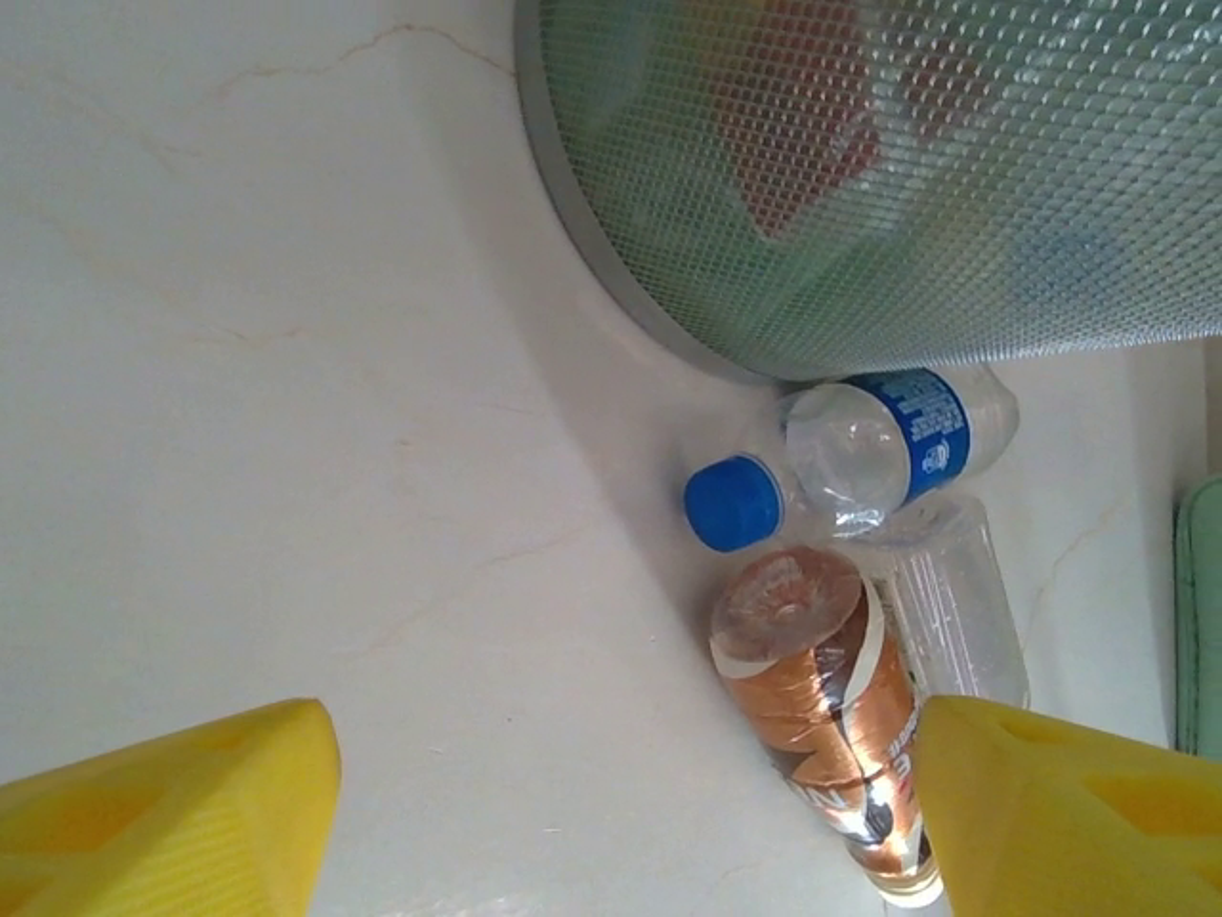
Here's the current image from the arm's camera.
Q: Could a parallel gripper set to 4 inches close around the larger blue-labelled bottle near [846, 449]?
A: yes
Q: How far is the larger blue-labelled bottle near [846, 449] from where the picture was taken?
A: ~10.3 inches
